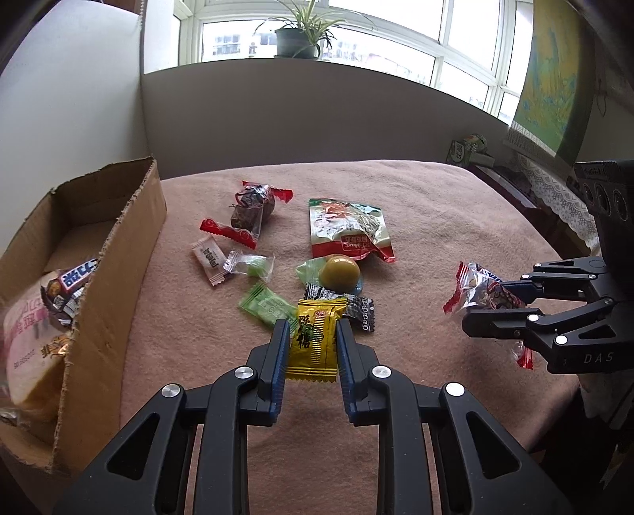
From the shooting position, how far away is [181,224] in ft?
0.702

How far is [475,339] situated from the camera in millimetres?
155

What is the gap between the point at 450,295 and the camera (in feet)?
0.610

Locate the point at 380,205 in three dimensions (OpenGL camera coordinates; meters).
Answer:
(0.078, 0.068, -0.269)

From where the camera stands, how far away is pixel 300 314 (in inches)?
4.96

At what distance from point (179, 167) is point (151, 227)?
1.921ft

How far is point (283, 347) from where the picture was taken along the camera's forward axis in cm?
9.7

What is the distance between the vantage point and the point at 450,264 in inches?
8.45

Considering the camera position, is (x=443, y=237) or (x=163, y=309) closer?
(x=163, y=309)

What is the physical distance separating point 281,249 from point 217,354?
0.101 metres

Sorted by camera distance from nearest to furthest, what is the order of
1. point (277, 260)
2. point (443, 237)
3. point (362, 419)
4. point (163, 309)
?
1. point (362, 419)
2. point (163, 309)
3. point (277, 260)
4. point (443, 237)

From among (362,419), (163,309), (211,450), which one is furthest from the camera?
(163,309)

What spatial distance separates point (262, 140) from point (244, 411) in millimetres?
727

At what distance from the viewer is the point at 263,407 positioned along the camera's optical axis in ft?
0.224

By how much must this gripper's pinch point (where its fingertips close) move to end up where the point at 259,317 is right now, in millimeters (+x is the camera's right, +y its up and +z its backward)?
(-34, 0, -25)

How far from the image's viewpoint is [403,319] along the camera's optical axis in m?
0.166

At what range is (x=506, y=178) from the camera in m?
0.761

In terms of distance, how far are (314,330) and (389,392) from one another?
5.7 centimetres

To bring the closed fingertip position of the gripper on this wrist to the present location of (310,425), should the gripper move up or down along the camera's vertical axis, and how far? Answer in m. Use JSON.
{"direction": "down", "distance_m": 0.052}

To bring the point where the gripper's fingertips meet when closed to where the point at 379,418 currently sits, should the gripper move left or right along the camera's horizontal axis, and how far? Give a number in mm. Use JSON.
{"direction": "right", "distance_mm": 22}

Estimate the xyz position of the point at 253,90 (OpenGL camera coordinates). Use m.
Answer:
(-0.163, 0.478, -0.535)

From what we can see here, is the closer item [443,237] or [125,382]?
[125,382]

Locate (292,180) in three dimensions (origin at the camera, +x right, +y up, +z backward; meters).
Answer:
(-0.024, 0.102, -0.288)

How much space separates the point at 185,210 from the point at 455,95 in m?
2.064

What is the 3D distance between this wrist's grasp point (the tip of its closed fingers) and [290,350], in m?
0.021

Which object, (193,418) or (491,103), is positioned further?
(491,103)
